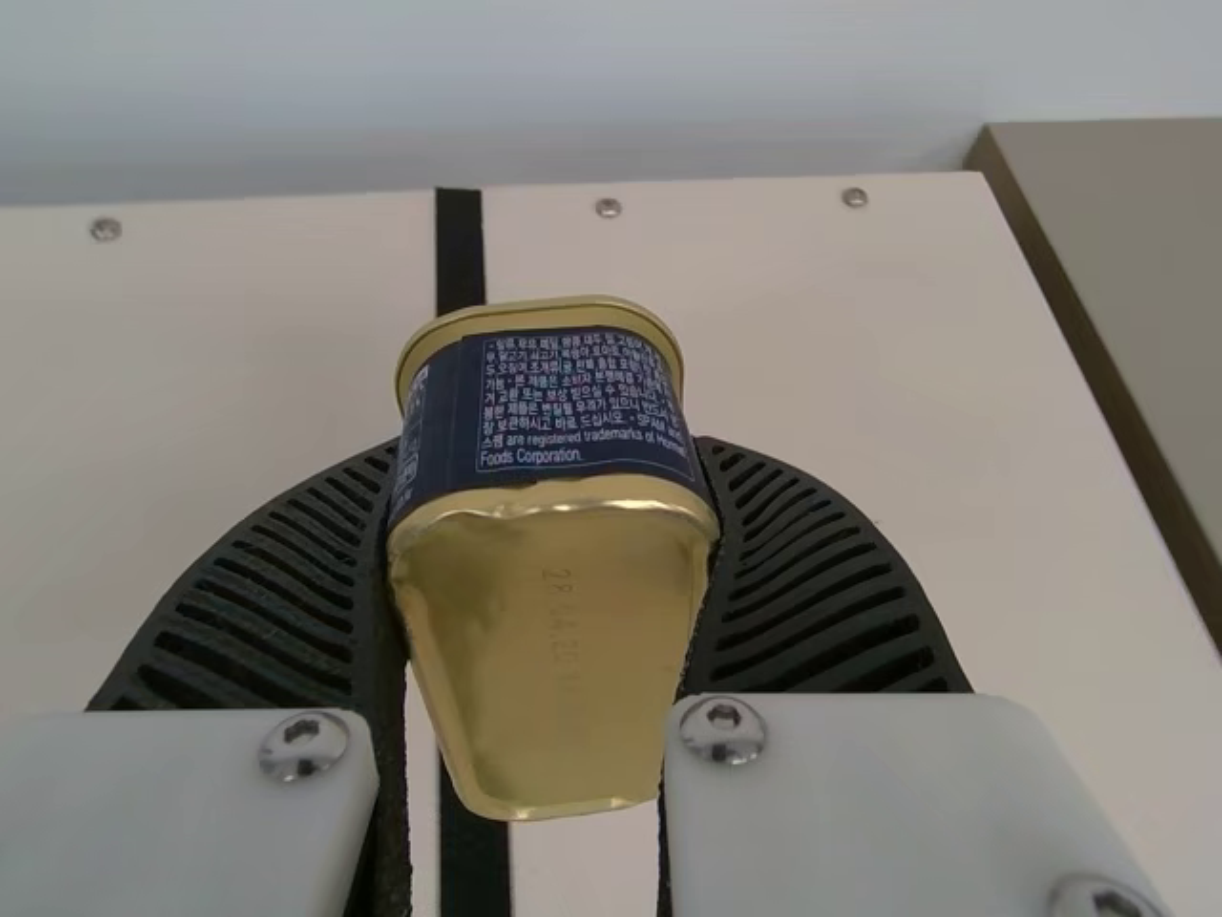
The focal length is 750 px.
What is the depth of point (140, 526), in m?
0.300
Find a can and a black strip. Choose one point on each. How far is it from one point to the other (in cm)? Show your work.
Can: pixel (554, 520), depth ≈ 9.2 cm
Black strip: pixel (472, 883), depth ≈ 24.8 cm
Gap across the image ≈ 14.0 cm
Depth gap = 24.8 - 9.2 = 15.6 cm
Distance = √(gap across the image² + depth gap²) = √(14.0² + 15.6²) = 21.0 cm
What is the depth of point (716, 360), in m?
0.357
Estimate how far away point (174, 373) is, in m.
0.334
